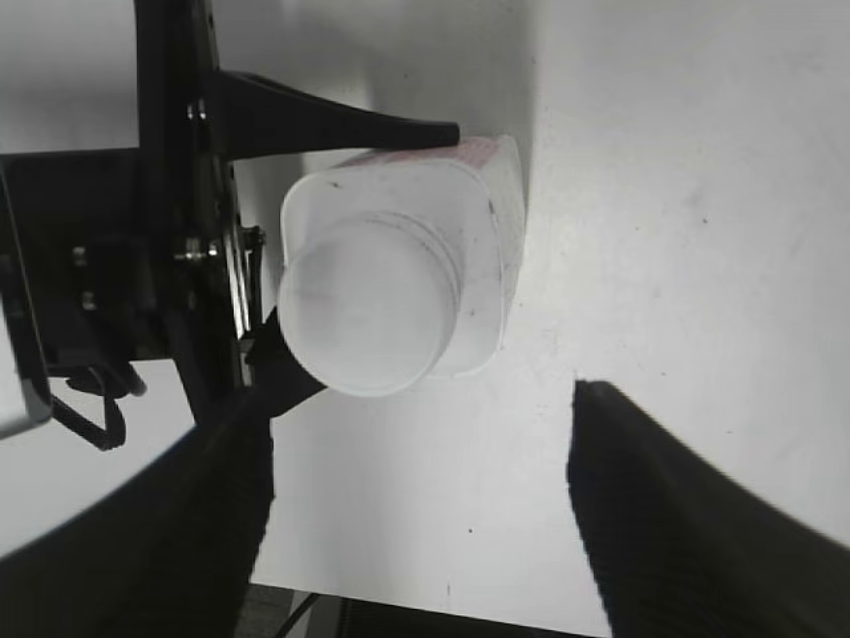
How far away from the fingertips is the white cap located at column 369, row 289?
3.1 centimeters.

